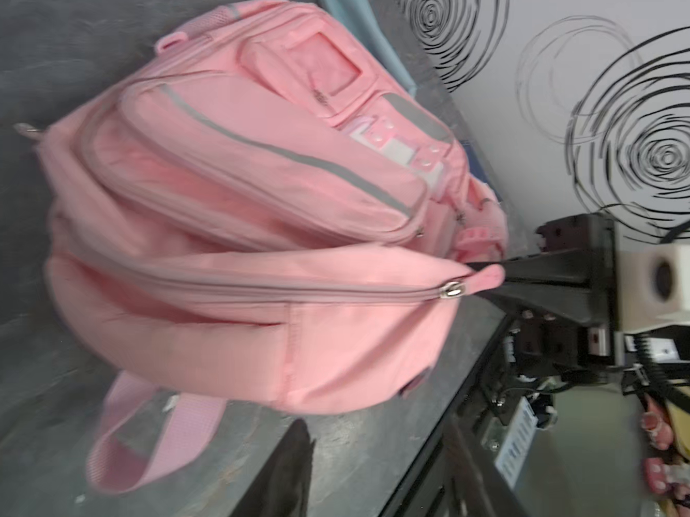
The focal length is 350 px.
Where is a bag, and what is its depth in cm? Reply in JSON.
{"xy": [271, 207], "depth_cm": 20.4}
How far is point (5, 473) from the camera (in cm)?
19.9
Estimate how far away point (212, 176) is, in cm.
20.5
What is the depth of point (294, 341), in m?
0.167
